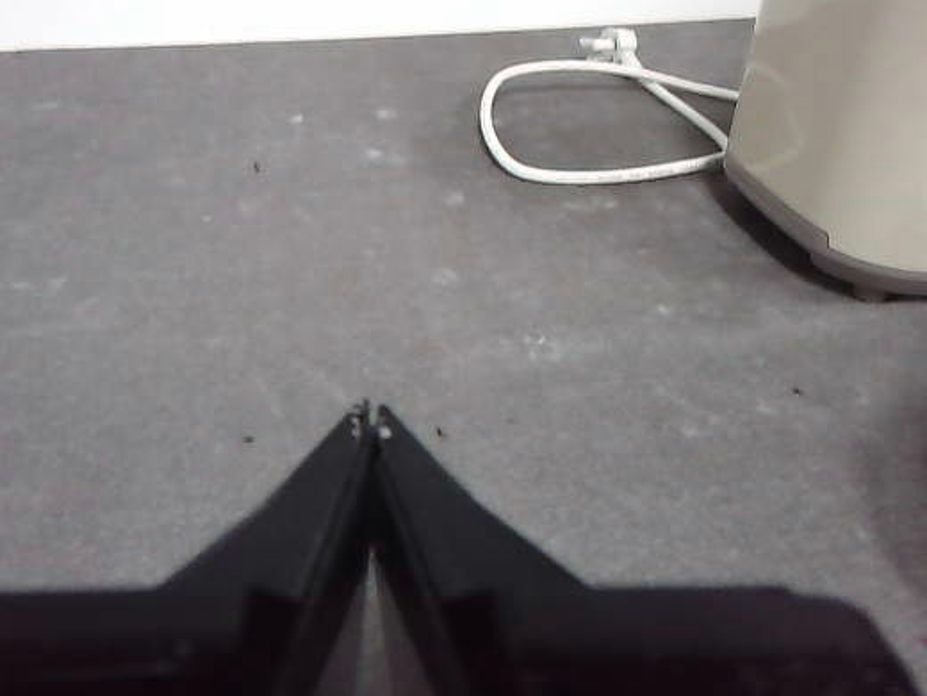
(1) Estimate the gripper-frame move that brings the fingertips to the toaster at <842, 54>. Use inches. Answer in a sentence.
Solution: In the end effector's own frame, reaching the toaster at <842, 54> takes a move of 8.0 inches to the right, 1.4 inches up and 9.6 inches forward.
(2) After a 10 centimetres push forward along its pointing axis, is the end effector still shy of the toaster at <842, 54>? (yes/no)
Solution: Yes.
